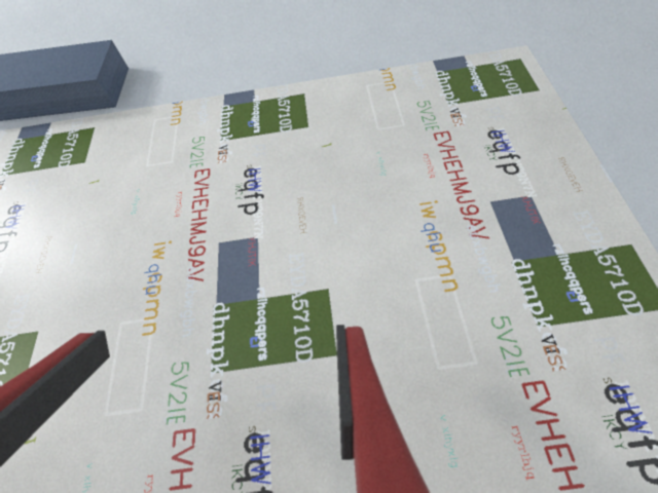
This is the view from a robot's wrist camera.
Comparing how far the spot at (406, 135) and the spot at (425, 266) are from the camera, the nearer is the spot at (425, 266).
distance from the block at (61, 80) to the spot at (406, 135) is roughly 185 millimeters
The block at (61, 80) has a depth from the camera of 211 millimeters.
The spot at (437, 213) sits 166 millimeters from the camera.
